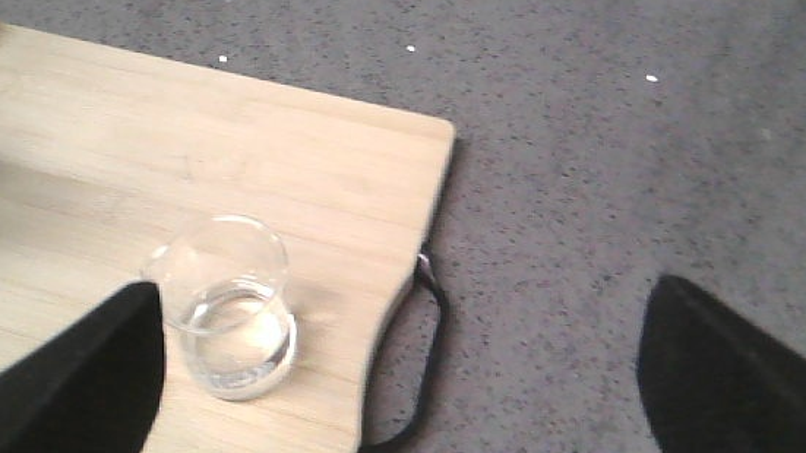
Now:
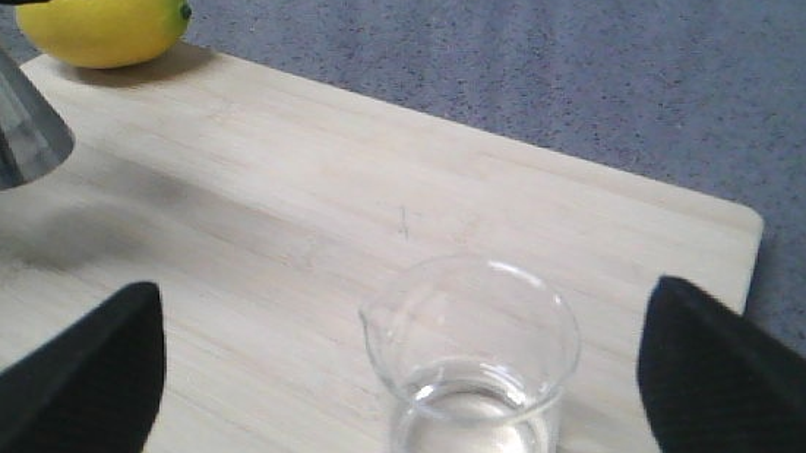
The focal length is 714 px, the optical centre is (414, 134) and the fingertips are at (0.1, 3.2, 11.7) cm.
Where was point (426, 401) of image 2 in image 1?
[202, 317]
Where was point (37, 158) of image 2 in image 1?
out of view
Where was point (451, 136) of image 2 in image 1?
[223, 86]
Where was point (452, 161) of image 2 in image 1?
[225, 109]
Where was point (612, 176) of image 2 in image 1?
[351, 106]
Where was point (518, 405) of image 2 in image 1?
[267, 298]
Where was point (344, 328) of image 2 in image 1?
[147, 264]
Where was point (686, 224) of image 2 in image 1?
[401, 140]
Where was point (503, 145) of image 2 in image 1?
[267, 89]
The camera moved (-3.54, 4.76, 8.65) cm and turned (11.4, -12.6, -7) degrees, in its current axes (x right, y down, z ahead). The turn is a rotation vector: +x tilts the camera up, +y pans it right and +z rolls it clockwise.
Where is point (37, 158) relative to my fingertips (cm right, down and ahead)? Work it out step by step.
Same point in image 1: out of view, so can't triangulate
Estimated depth: about 24.2 cm
Right of the camera = (x - centre x) * depth / focal length = (37 - 414) * 24.2 / 714 = -12.8 cm
Down from the camera = (y - centre y) * depth / focal length = (158 - 134) * 24.2 / 714 = 0.8 cm
Offset = (right, down, depth) - fingertips = (-12.8, 0.8, 24.2) - (0.1, 3.2, 11.7) = (-12.9, -2.4, 12.5) cm
Would closing now pinch that exact spot? no
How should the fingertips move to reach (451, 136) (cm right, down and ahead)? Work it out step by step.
Same point in image 1: (223, 86)
Lens distortion: small
With the camera's turn undone = (223, 86) rotated by (-11.4, 12.6, 7) degrees = (382, 215)
Shift in y = 215 - 136 = 79 px
Pixels from centre = 215 - 134 = 81 px
Depth = (focal length * move down - pixels from centre * move ahead) / shift = (714 * 4.76 - 81 * 8.65) / 79 = (3398.64 - 700.65) / 79 = 2697.99 / 79 = 34.2 cm
Right of the camera = (x - centre x) * depth / focal length = (451 - 414) * 34.2 / 714 = 1.8 cm
Down from the camera = (y - centre y) * depth / focal length = (136 - 134) * 34.2 / 714 = 0.1 cm
Offset = (right, down, depth) - fingertips = (1.8, 0.1, 34.2) - (0.1, 3.2, 11.7) = (1.7, -3.1, 22.5) cm
Would closing now pinch that exact spot? no
